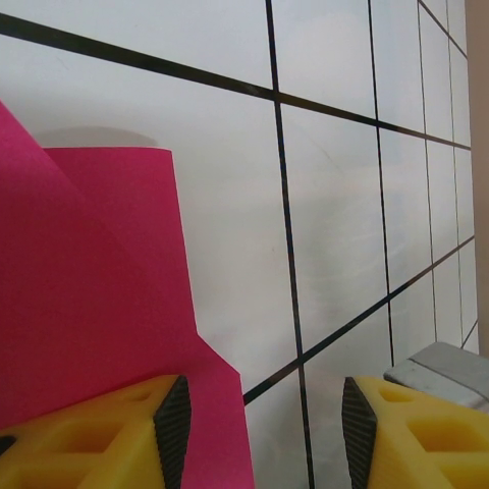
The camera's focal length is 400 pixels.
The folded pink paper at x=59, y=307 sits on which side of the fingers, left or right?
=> My answer: left.
